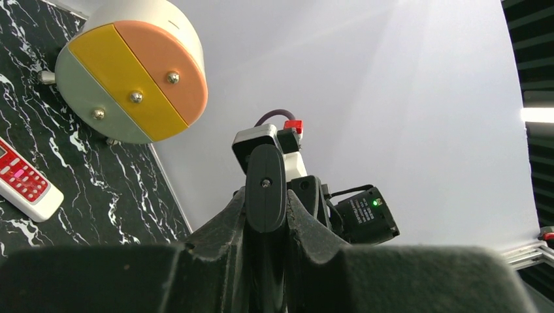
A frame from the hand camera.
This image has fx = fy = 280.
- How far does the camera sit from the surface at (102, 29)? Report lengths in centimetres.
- Estimated at 42.2 centimetres.
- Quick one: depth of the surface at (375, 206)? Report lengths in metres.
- It's 0.289 metres away.
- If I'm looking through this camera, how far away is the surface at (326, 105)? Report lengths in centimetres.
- Maybe 76.4 centimetres.
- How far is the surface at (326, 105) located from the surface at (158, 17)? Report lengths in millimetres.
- Around 457 millimetres.
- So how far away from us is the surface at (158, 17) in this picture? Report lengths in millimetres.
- Its depth is about 471 millimetres.
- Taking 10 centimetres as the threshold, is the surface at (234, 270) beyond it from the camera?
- no
